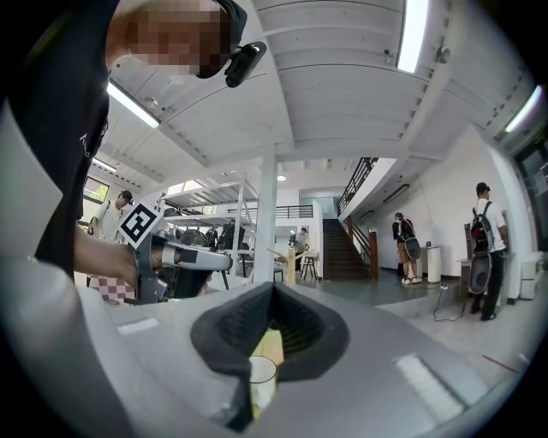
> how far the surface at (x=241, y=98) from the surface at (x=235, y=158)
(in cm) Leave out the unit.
120
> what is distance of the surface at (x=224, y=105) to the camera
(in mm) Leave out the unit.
1468
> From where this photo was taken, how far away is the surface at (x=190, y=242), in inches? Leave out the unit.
69
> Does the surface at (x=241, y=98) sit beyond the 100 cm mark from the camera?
Yep.
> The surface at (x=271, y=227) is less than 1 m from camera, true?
Nope.
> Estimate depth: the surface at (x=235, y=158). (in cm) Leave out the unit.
245
